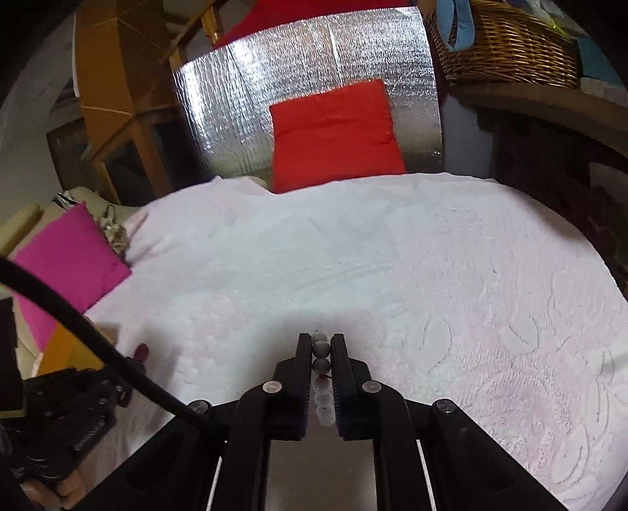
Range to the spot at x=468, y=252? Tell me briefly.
10.2 inches.
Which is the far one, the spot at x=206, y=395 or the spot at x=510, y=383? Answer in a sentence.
The spot at x=206, y=395 is farther.
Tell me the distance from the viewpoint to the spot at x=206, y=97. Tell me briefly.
Roughly 27.5 inches from the viewpoint.
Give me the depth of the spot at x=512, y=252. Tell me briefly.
9.3 inches.
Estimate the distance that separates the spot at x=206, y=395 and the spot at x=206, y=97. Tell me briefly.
Close to 40.8 inches.
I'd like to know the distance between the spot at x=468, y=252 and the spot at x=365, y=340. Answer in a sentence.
I get 7.0 inches.
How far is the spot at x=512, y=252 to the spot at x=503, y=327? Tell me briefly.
roughly 5.0 inches
